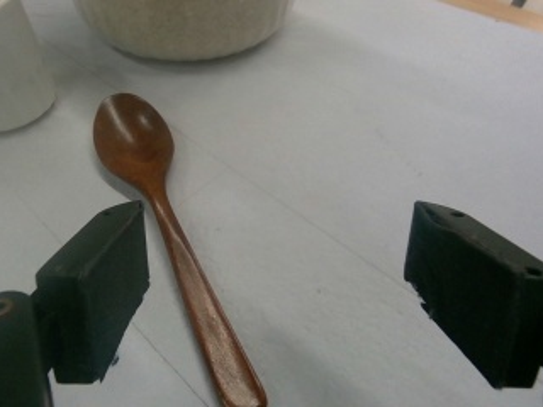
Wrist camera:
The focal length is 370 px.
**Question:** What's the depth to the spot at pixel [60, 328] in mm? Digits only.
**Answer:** 63

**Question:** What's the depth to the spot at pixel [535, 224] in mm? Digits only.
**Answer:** 200

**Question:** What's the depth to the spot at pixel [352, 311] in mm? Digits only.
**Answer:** 162

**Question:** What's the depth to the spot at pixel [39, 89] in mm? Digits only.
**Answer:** 210

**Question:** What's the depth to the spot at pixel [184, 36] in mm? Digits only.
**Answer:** 234

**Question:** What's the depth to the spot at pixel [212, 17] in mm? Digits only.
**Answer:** 229

